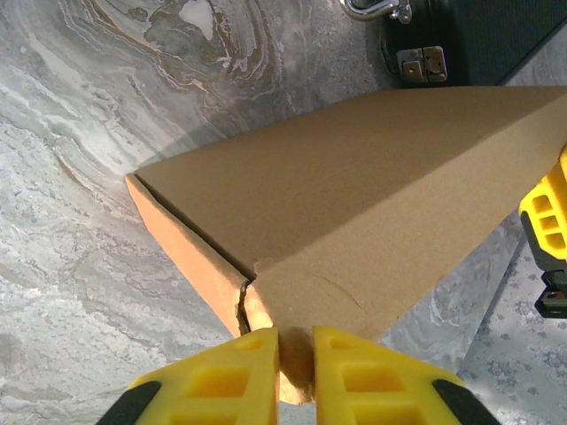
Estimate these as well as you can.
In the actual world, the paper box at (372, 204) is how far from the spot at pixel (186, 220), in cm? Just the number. 6.4
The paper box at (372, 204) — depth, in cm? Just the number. 10.6
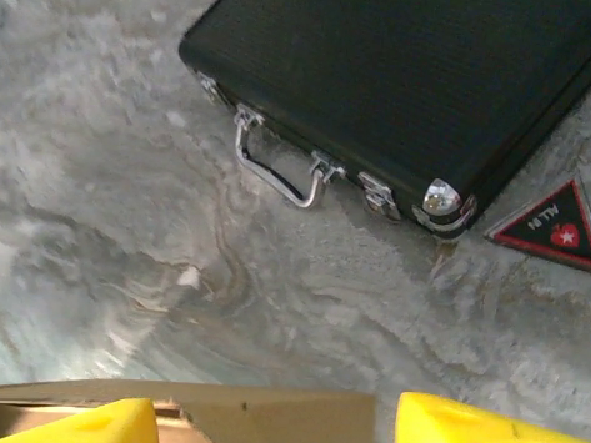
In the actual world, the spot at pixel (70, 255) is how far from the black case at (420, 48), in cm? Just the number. 35.8
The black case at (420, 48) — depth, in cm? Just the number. 32.4
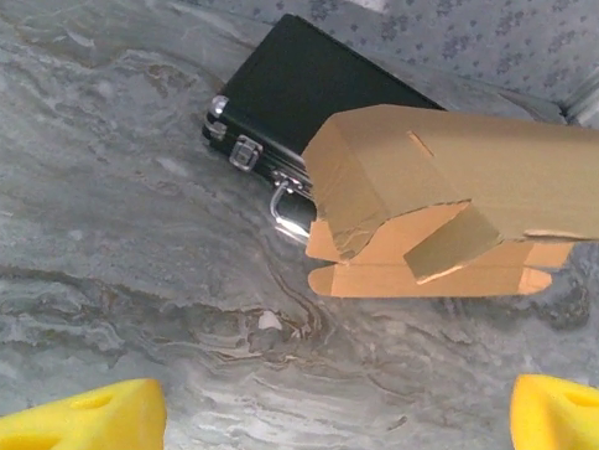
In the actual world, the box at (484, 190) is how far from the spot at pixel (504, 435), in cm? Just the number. 32.9
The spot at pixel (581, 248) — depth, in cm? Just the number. 66.8
